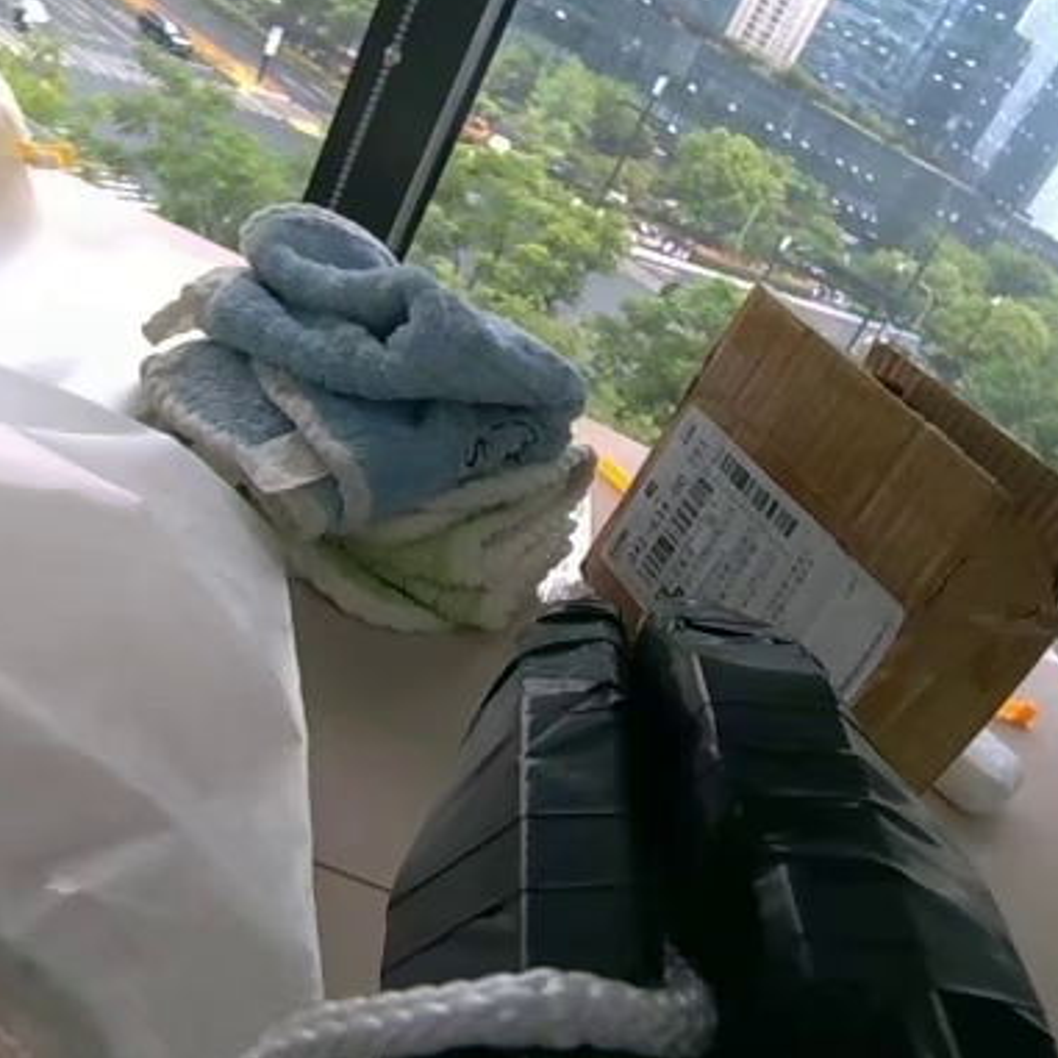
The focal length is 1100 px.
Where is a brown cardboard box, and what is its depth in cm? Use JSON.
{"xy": [823, 492], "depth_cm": 36.7}
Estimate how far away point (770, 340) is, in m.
0.392
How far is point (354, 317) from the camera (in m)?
0.359
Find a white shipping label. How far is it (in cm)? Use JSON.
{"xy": [712, 531], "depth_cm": 40.2}
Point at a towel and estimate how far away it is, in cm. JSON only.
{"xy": [342, 381], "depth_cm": 34.8}
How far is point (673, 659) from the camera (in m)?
0.075
